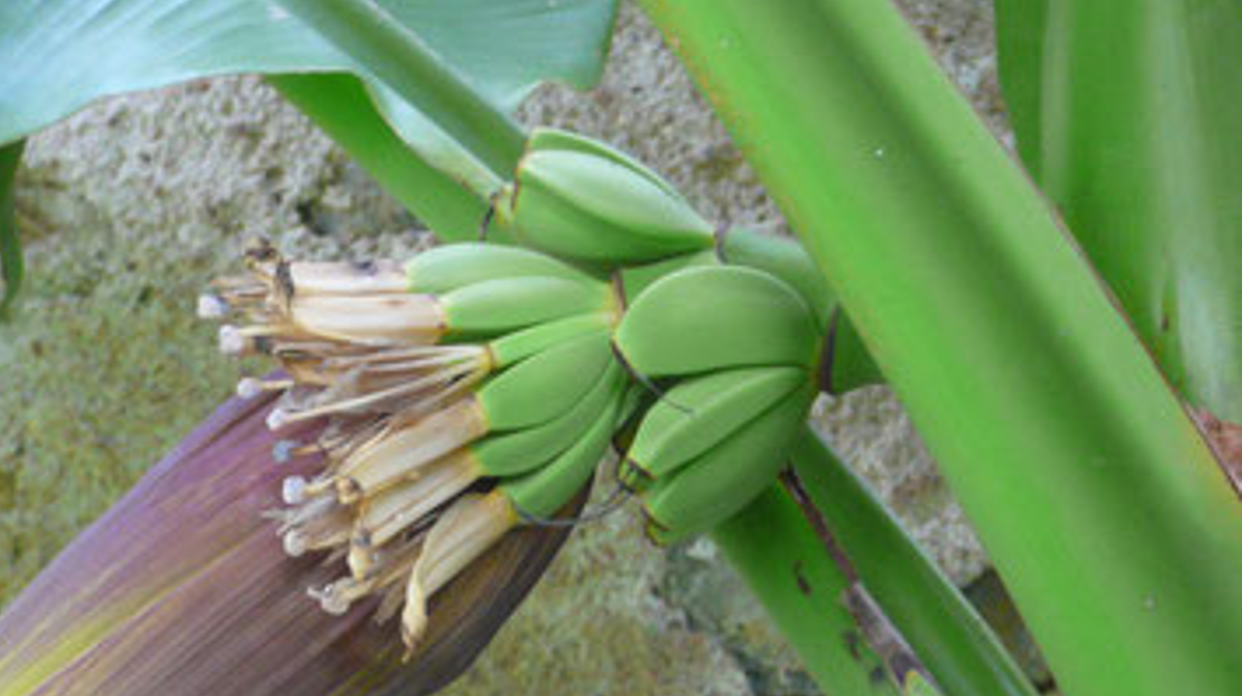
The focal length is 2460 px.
Where along the depth axis is the unripe green banana at (600, 211), counting from the camera? Round it. Answer: The depth is 74 cm.
